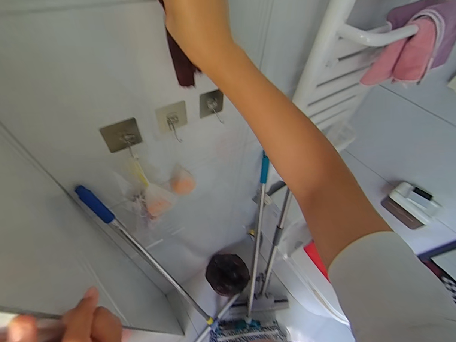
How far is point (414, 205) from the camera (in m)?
0.98
